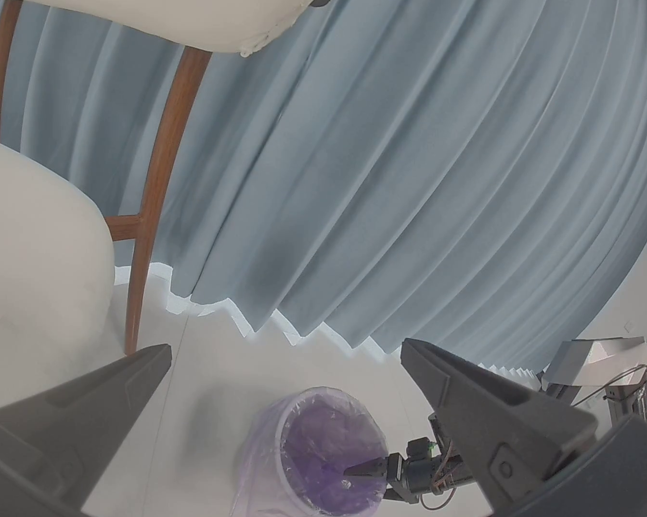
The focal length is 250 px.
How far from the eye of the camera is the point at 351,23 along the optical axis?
0.336 meters

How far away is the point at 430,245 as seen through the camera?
2.424 feet

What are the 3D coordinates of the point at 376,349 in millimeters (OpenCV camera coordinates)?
(229, 387, 1057)

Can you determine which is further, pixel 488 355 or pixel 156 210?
pixel 488 355

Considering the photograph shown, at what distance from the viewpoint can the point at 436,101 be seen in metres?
0.525

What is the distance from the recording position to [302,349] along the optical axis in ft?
2.704

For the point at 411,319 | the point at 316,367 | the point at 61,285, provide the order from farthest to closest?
1. the point at 411,319
2. the point at 316,367
3. the point at 61,285

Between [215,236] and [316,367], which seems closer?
[215,236]

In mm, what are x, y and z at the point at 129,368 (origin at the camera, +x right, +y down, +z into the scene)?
(-60, 38, 64)

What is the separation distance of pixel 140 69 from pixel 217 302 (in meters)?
0.663

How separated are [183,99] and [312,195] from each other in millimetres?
399

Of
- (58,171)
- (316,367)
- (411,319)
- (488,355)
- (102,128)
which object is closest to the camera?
(102,128)

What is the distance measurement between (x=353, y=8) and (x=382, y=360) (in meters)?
1.128

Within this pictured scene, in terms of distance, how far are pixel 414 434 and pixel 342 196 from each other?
85.4 centimetres

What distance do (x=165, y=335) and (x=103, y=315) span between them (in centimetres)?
49.4

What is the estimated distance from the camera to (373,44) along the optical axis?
0.417 meters

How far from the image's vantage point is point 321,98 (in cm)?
42.5

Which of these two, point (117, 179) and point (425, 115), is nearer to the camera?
point (117, 179)

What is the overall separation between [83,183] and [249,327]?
61.1cm

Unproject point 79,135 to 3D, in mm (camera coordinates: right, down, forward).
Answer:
(-512, -249, 330)

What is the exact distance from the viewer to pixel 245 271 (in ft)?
2.301

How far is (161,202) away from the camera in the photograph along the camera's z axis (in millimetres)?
265

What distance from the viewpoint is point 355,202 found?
66.8 cm
